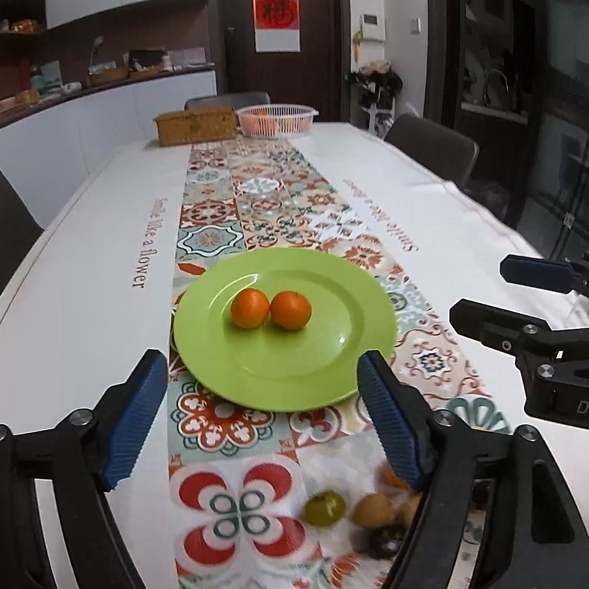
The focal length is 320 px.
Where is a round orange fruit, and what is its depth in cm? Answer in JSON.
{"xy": [290, 306], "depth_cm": 29.1}
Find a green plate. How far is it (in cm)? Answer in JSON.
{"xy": [267, 367], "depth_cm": 27.6}
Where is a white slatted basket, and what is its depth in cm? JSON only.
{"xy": [270, 121], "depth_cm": 90.9}
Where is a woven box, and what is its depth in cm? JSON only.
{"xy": [212, 123], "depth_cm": 91.2}
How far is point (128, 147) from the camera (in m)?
0.99
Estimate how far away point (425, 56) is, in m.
1.43
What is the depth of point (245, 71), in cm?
199.4
